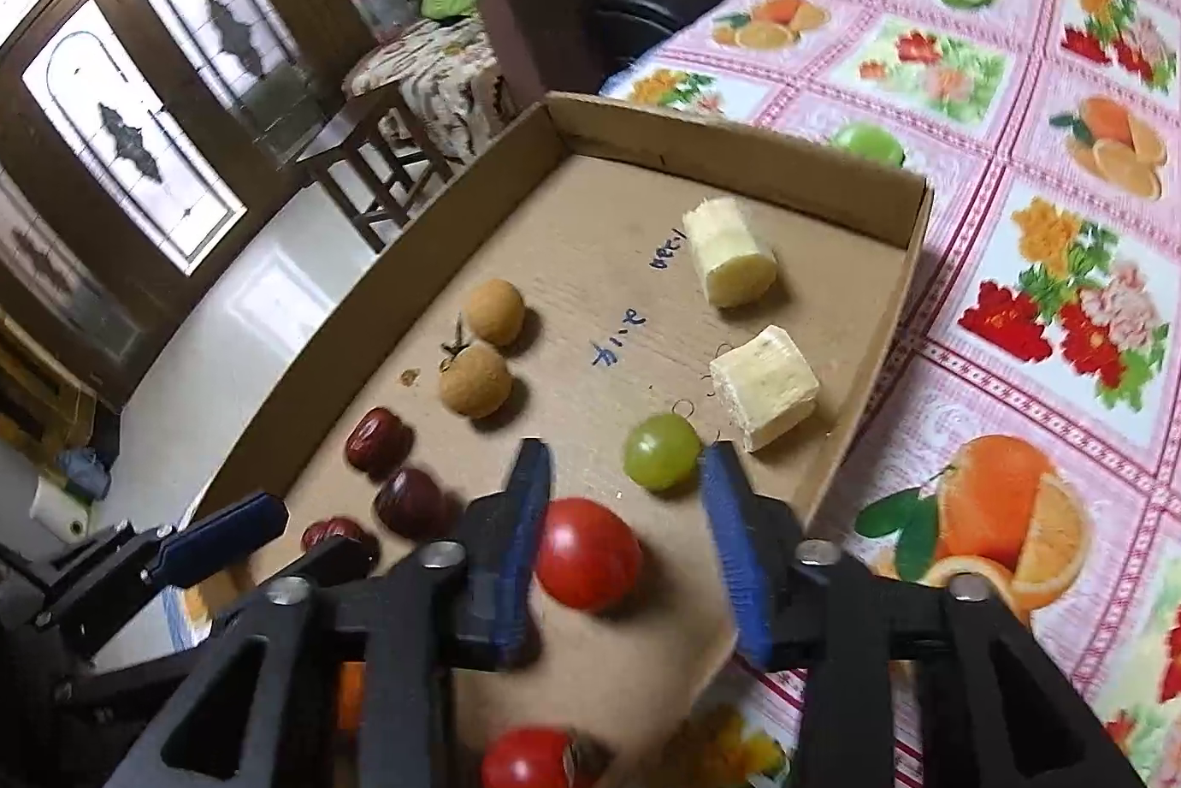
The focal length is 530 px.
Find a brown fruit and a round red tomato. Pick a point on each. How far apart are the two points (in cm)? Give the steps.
Brown fruit: at (477, 384), depth ≈ 19.0 cm
Round red tomato: at (591, 553), depth ≈ 13.7 cm
Gap in the image plane ≈ 6.1 cm
Depth gap = 19.0 − 13.7 = 5.3 cm
Distance = √(gap in the image plane² + depth gap²) = √(6.1² + 5.3²) = 8.1 cm
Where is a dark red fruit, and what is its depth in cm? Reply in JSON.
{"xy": [377, 446], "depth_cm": 19.7}
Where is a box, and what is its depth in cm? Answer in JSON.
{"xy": [572, 206], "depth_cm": 26.5}
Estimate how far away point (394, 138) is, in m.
2.04
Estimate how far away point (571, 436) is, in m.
0.19
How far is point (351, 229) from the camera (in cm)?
204.8
